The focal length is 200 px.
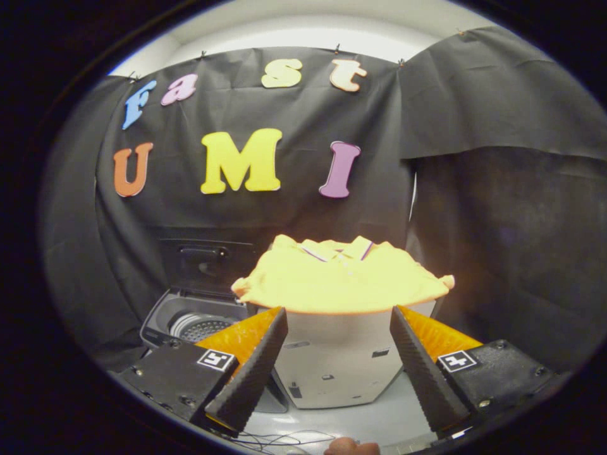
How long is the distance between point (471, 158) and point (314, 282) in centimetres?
63.0

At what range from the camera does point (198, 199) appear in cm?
85.9

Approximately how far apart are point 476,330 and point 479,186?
573mm

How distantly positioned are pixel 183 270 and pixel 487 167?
1.052m

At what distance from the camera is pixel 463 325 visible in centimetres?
47.5

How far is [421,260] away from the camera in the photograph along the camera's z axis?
0.758 meters

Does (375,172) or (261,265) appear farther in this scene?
(375,172)

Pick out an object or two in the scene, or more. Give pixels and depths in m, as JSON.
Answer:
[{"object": "yellow shirt", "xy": [341, 278], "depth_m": 0.374}]

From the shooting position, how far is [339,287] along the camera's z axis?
0.340m

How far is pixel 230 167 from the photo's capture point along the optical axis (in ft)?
2.707

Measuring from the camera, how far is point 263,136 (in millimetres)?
801

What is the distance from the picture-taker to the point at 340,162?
2.822 ft

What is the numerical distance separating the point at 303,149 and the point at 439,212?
2.110 ft

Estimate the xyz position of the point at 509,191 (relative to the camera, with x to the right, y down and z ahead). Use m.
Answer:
(0.536, -0.121, 0.319)

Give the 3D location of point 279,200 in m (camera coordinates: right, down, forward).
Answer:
(-0.110, -0.135, 0.895)

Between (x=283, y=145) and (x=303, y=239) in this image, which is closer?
(x=283, y=145)

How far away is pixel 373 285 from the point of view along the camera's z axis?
34.4 cm

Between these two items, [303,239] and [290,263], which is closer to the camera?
[290,263]
